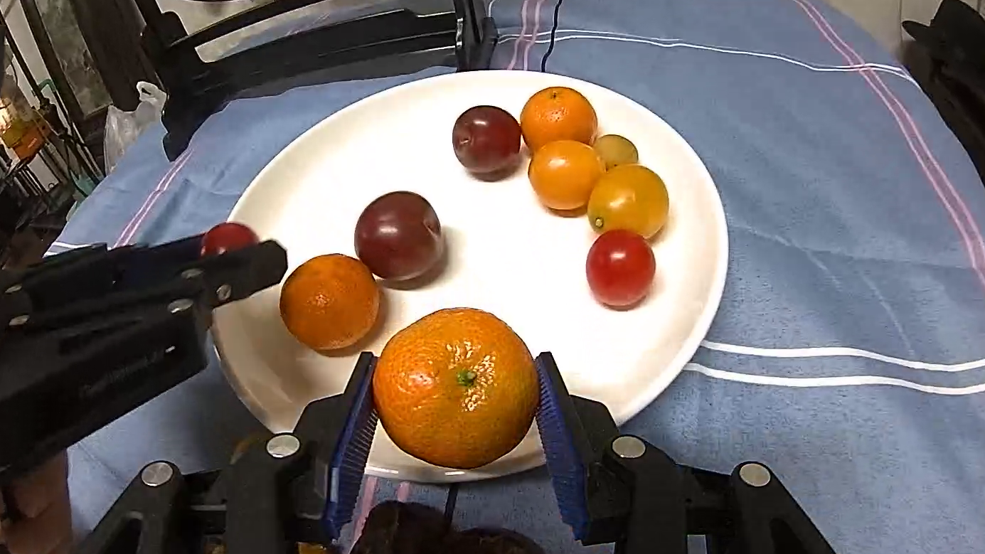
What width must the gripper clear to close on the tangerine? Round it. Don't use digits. four centimetres
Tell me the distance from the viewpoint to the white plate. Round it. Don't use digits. nineteen centimetres
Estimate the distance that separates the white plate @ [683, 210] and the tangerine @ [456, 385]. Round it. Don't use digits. fifteen centimetres
